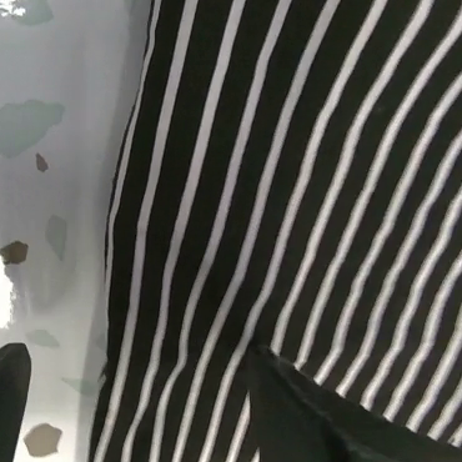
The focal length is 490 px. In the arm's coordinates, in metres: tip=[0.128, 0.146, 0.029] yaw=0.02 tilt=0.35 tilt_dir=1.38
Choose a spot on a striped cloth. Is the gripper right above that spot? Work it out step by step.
Striped cloth: at (334, 194)
Where the gripper would land: (134, 330)
Gap right in the image ≈ 0.059 m
Gap up in the image ≈ 0.046 m
Image right, in the arm's axes = (cos(yaw), sin(yaw)) = (cos(0.02), sin(0.02)) = (1.000, 0.020)
Image up, in the arm's axes = (-sin(yaw), cos(yaw)) = (-0.020, 1.000)
Move = gap right × image right + gap up × image up = 0.059 × (1.000, 0.020) + 0.046 × (-0.020, 1.000) = (0.058, 0.047) m
Target = tip + move = (0.128, 0.146) + (0.058, 0.047) = (0.186, 0.193) m
Length of the move = √(0.058² + 0.047²) = 0.075 m
Lined up (within 0.02 m)? 0.075 ≥ 0.02, so no
